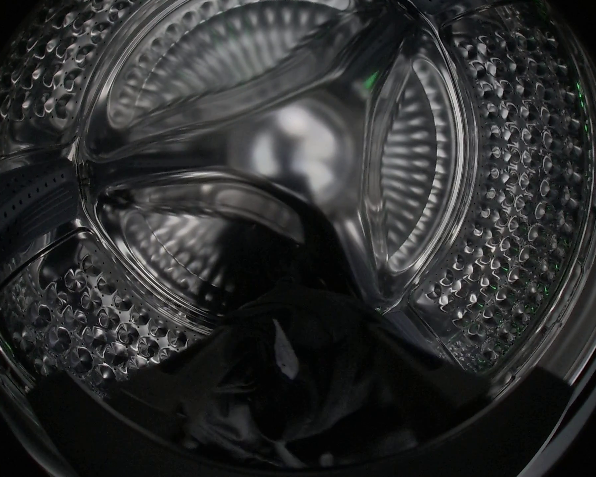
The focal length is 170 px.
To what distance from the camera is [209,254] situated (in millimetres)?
168

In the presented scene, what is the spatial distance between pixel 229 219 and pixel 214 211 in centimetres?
1.5

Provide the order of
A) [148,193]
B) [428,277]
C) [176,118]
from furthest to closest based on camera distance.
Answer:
[428,277], [148,193], [176,118]

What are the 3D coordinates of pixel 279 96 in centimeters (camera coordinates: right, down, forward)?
(-1.4, -10.4, 10.3)

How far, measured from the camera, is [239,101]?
101mm

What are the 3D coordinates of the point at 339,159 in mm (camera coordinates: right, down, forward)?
(35, -65, 132)

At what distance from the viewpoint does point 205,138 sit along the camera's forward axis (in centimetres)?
11.0

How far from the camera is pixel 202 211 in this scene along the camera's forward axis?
0.14m

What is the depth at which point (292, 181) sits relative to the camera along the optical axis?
132mm

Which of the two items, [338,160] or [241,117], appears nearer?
[241,117]

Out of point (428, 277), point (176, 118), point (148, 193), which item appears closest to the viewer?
point (176, 118)

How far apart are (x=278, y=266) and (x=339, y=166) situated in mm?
113

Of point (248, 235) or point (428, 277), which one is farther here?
point (428, 277)

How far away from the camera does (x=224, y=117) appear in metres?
0.10

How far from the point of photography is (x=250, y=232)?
6.26 inches

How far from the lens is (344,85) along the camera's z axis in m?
0.10

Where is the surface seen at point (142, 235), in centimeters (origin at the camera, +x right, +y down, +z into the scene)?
(-16.5, -0.3, 14.3)

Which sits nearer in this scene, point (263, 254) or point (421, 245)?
point (263, 254)

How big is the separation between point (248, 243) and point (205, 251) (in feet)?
0.16

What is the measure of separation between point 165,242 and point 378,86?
0.25m

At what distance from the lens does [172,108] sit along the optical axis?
0.10 metres

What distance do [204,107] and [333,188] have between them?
0.12m

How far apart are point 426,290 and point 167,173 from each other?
13.77 inches
